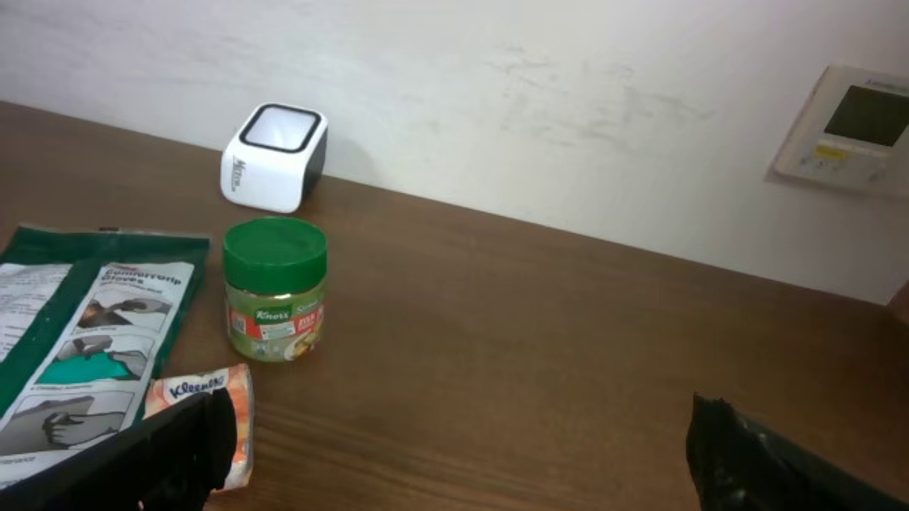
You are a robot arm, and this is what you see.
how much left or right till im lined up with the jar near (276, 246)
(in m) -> Close to 0.12 meters to the left.
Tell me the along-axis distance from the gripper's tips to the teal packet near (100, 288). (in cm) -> Estimated 22 centimeters.
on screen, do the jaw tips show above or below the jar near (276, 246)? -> In the photo, the jaw tips are below the jar near (276, 246).
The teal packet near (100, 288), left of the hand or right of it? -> Left for the teal packet near (100, 288).
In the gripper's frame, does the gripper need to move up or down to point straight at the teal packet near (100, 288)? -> Move the gripper down.
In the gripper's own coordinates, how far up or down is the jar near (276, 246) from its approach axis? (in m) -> Shift 0.05 meters down.
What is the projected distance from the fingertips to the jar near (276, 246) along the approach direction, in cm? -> Roughly 21 centimeters.
